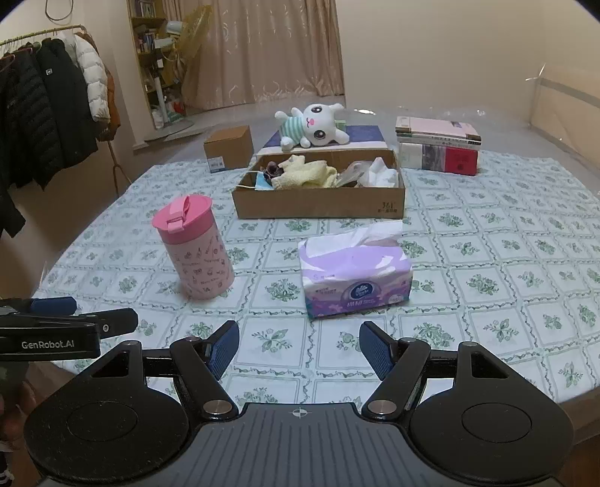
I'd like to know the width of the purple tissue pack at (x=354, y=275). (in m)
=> 0.135 metres
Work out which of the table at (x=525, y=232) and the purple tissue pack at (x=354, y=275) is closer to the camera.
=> the purple tissue pack
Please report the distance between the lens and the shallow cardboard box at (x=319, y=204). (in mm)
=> 518 millimetres
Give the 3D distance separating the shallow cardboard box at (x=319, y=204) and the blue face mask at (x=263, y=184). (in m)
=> 0.135 metres
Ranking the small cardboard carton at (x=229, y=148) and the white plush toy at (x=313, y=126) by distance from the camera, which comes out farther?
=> the small cardboard carton
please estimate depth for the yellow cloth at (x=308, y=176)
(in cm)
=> 51.2 centimetres
